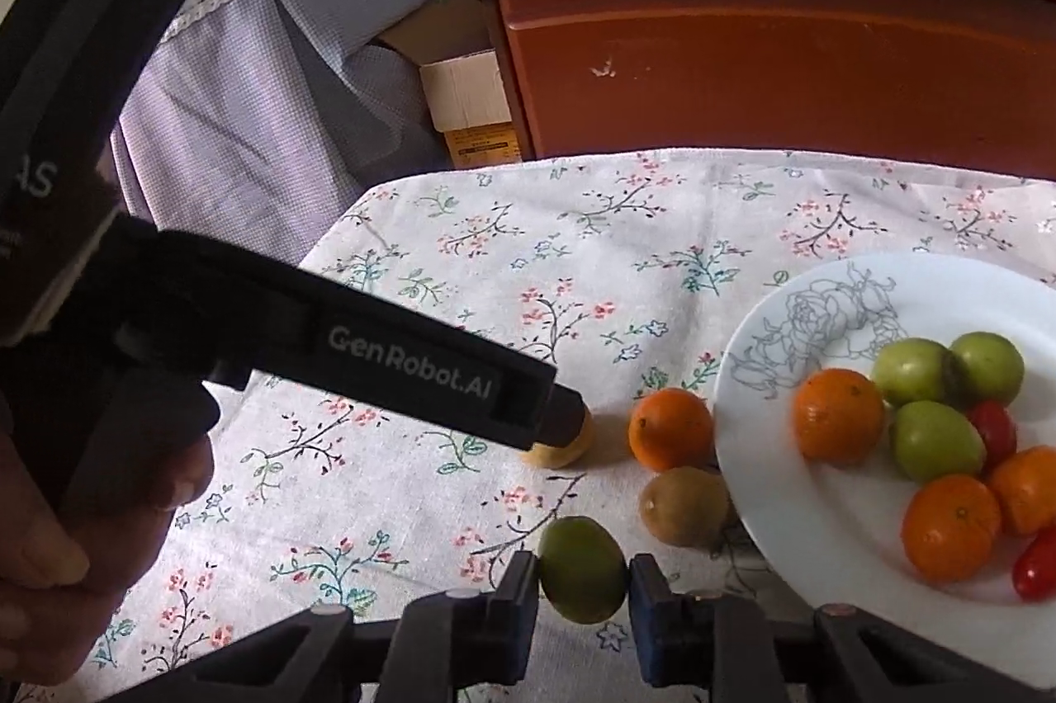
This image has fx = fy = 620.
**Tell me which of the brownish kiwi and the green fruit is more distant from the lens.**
the brownish kiwi

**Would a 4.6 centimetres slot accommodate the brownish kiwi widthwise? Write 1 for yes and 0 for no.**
1

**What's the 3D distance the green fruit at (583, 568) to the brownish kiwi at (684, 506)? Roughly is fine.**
6 centimetres

